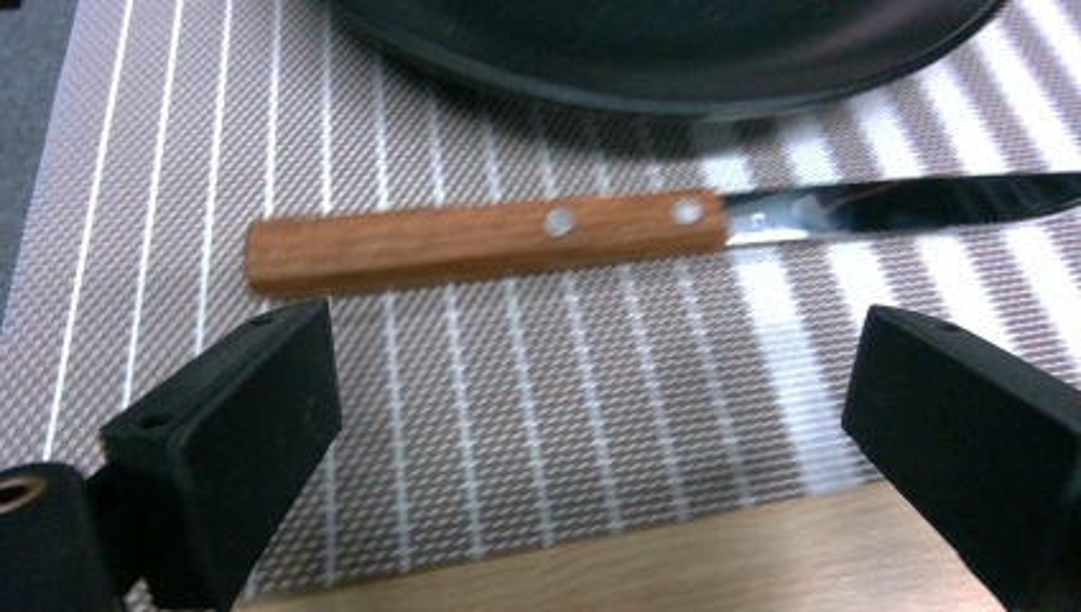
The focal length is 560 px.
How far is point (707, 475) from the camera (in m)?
0.11
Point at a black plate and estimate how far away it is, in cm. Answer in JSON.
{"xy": [722, 57], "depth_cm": 13.2}
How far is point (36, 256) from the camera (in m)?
0.12
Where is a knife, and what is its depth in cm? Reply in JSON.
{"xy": [373, 251], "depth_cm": 10.8}
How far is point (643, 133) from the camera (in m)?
0.14
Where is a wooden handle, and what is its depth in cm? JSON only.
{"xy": [312, 256], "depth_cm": 10.6}
